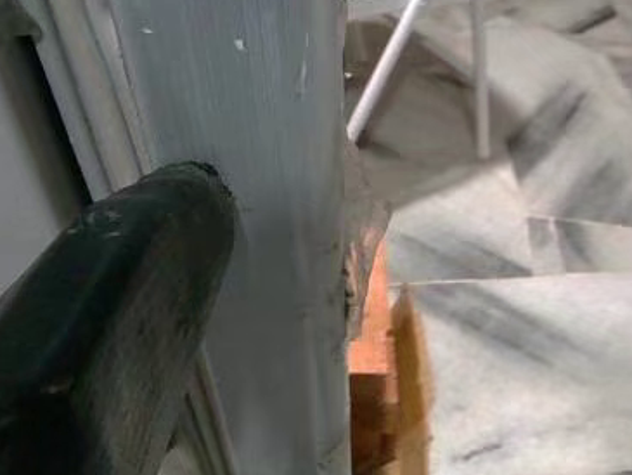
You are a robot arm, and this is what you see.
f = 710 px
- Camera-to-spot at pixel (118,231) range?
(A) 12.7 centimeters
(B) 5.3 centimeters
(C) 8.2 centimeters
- (C) 8.2 centimeters
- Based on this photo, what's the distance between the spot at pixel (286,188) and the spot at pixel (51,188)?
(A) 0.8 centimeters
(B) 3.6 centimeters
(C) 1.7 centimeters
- (B) 3.6 centimeters
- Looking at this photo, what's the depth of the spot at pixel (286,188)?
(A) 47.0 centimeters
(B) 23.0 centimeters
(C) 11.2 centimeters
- (C) 11.2 centimeters
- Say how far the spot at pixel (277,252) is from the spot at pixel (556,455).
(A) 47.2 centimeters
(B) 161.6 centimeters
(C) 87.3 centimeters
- (C) 87.3 centimeters
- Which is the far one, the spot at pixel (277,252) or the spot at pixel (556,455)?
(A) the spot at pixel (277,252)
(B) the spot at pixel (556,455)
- (B) the spot at pixel (556,455)
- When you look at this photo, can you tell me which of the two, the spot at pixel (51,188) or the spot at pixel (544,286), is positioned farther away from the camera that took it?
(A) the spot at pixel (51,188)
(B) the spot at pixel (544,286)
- (B) the spot at pixel (544,286)
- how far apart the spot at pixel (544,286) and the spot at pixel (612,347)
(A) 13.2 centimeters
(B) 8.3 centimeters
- (A) 13.2 centimeters
